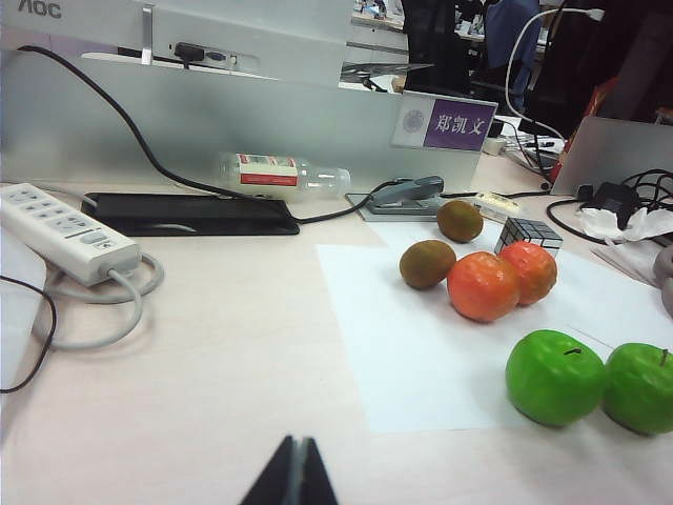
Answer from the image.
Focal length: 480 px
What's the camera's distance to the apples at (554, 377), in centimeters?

39.1 cm.

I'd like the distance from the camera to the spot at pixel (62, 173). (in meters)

0.643 m.

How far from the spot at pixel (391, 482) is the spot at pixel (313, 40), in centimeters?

67.7 cm.

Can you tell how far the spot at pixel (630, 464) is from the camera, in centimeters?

40.6 cm.

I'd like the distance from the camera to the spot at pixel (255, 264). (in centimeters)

56.2 cm.

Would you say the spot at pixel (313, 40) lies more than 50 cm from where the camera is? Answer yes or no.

Yes.

